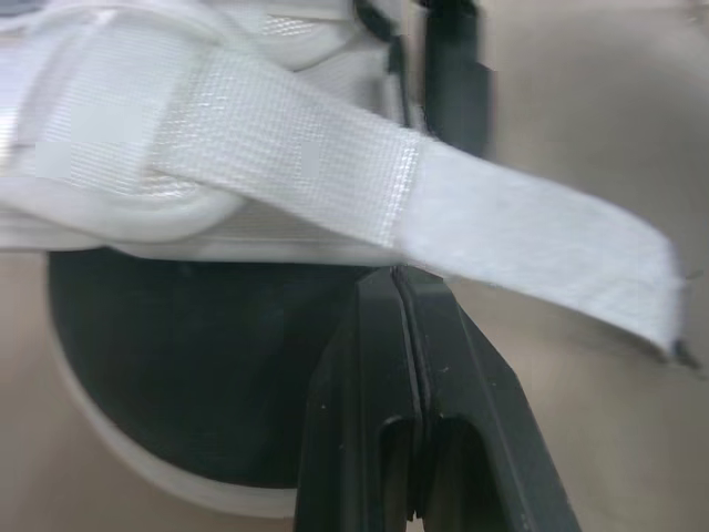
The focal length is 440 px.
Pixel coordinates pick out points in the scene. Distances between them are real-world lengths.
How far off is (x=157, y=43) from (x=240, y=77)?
19mm

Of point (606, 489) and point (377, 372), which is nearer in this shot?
point (377, 372)

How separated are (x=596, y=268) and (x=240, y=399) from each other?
0.277 ft

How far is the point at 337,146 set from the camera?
8.8 centimetres

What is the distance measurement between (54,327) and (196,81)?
0.212ft

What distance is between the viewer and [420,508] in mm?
64

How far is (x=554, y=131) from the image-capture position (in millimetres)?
161

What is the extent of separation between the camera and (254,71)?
8.6 cm

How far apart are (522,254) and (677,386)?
48 millimetres

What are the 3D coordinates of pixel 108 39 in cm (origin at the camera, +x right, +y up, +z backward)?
(-5.0, 4.5, -8.7)

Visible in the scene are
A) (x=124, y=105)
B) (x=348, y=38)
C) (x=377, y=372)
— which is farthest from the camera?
(x=348, y=38)

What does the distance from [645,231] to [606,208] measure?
0.013 metres

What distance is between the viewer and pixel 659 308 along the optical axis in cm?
10.3

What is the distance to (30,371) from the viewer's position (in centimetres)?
10.6

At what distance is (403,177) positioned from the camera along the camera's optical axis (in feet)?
0.304

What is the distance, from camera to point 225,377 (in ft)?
0.305

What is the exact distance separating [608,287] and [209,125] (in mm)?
94

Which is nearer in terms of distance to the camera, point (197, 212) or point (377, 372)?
point (377, 372)

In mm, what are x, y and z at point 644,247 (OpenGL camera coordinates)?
(69, 4, -103)

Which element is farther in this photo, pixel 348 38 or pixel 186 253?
pixel 348 38

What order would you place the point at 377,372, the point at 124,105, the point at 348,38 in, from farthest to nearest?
the point at 348,38
the point at 124,105
the point at 377,372

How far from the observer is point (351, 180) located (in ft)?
0.290

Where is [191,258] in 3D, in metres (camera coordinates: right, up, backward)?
(-0.036, 0.001, -0.094)
